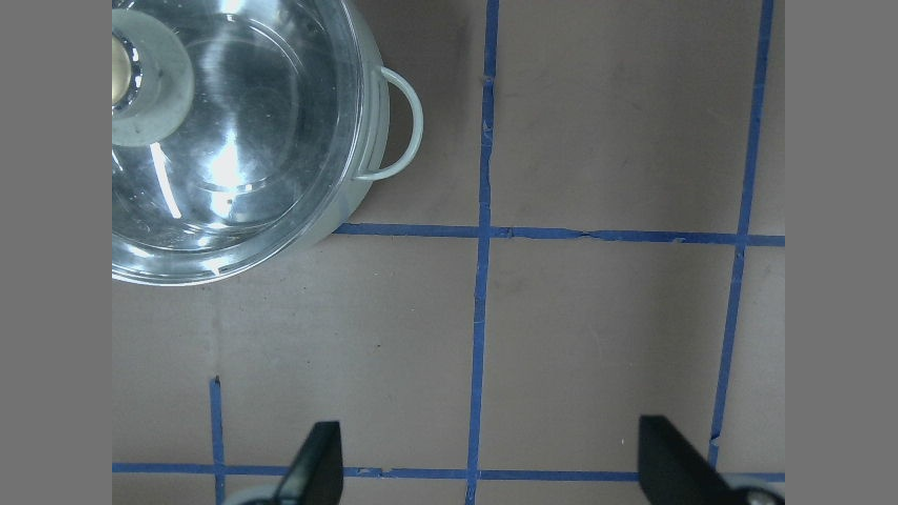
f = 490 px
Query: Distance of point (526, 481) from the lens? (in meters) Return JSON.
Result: {"answer_m": 0.476}
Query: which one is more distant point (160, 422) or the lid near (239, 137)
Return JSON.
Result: {"answer": "point (160, 422)"}
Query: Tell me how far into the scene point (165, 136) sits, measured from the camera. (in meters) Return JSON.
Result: {"answer_m": 0.259}
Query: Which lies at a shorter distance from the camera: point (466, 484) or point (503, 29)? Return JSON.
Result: {"answer": "point (503, 29)"}
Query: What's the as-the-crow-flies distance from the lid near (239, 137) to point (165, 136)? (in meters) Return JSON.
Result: {"answer_m": 0.100}
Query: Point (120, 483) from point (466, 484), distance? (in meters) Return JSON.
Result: {"answer_m": 0.334}
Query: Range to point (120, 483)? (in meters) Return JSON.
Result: {"answer_m": 0.468}
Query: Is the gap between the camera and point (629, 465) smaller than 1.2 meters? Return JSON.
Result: {"answer": true}
